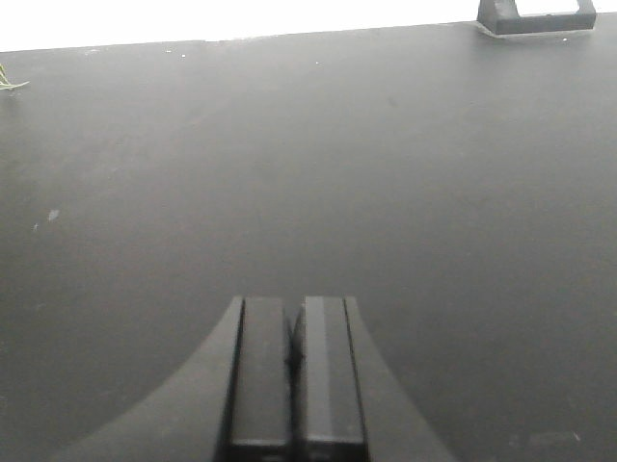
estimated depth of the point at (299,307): 32.9 cm
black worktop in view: True
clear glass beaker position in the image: Clear glass beaker not found
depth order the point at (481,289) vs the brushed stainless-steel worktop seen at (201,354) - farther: Can't see any brushed stainless-steel worktop
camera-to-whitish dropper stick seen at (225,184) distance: Not found
